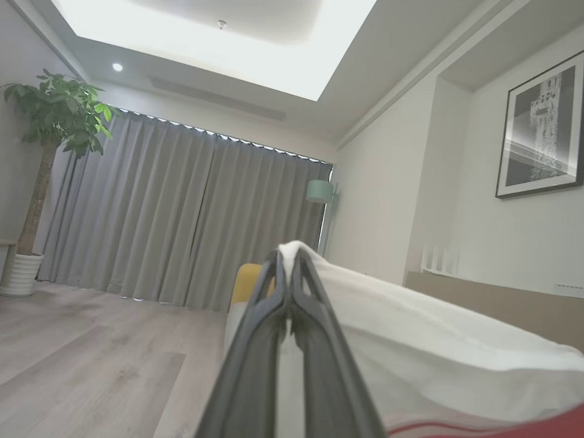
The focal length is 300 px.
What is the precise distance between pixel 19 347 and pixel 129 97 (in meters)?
2.89

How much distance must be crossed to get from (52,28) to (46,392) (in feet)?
9.77

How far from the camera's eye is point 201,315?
10.129 feet

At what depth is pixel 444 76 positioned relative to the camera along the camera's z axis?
193.6cm

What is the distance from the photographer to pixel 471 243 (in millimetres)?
1708

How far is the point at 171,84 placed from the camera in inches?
130.71

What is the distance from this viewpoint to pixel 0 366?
1336 millimetres

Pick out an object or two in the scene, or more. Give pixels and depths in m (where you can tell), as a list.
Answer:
- white sleeve (444,359)
- potted plant (55,121): 2.454 m

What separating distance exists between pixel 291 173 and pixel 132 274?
7.245 feet

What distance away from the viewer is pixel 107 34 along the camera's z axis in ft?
8.65

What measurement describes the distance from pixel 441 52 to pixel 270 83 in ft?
5.27

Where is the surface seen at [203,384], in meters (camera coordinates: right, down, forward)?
(-0.513, 0.959, 1.657)

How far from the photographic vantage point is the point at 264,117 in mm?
3663

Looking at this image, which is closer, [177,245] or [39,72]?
[39,72]

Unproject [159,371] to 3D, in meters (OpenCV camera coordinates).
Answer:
(-0.787, 0.908, 1.695)

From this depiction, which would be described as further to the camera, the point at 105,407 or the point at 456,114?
the point at 456,114

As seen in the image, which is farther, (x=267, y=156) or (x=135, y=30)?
(x=267, y=156)

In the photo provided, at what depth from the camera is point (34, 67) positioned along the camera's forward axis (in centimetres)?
245.9
